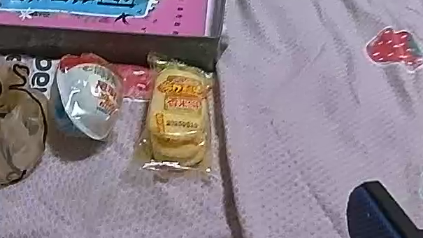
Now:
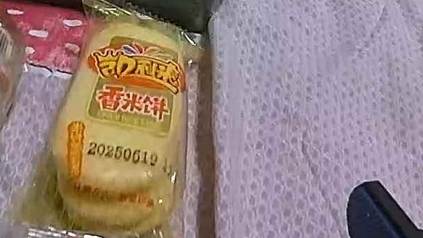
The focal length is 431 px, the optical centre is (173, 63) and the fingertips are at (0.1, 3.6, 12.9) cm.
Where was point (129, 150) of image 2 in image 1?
[184, 122]
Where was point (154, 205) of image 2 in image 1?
[198, 145]
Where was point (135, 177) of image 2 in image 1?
[189, 133]
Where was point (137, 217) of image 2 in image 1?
[191, 153]
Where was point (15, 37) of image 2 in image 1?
[119, 79]
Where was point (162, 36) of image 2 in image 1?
[192, 74]
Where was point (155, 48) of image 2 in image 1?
[189, 79]
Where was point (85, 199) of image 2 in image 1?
[167, 146]
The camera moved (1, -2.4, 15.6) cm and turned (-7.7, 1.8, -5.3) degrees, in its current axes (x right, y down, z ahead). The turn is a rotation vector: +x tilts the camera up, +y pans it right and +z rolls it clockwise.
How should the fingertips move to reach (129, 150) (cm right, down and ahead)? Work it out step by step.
Same point in image 1: (184, 122)
Lens distortion: small
Without the rotation = (184, 122) rotated by (7.7, -1.8, 5.3) degrees = (168, 64)
Shift in y = 64 − 150 = -86 px
Pixels from centre = 64 − 63 = 1 px
Depth = (focal length × move down − pixels from centre × move ahead) / shift = (431 × (-2.4) − 1 × 15.6) / (-86) = (-1034.4 − 15.6) / (-86) = -1050 / (-86) = 12.2 cm
Right of the camera = (x − centre x) × depth / focal length = (129 − 173) × 12.2 / 431 = -1.2 cm
Down from the camera = (y − centre y) × depth / focal length = (150 − 63) × 12.2 / 431 = 2.5 cm
Offset = (right, down, depth) − fingertips = (-1.2, 2.5, 12.2) − (0.1, 3.6, 12.9) = (-1.3, -1.1, -0.7) cm
Between the fingers? maybe
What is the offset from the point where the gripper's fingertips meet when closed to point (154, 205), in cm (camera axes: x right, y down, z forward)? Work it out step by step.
Same point in image 1: (198, 145)
Lens distortion: small
Without the rotation = (198, 145) rotated by (7.7, -1.8, 5.3) degrees = (179, 87)
Shift in y = 87 − 205 = -118 px
Pixels from centre = 87 − 63 = 24 px
Depth = (focal length × move down − pixels from centre × move ahead) / shift = (431 × (-2.4) − 24 × 15.6) / (-118) = (-1034.4 − 374.4) / (-118) = -1408.8 / (-118) = 11.9 cm
Right of the camera ≈ -0.5 cm
Down from the camera ≈ 4.1 cm
Offset = (right, down, depth) − fingertips = (-0.5, 4.1, 11.9) − (0.1, 3.6, 12.9) = (-0.6, 0.5, -1.0) cm
Between the fingers? yes
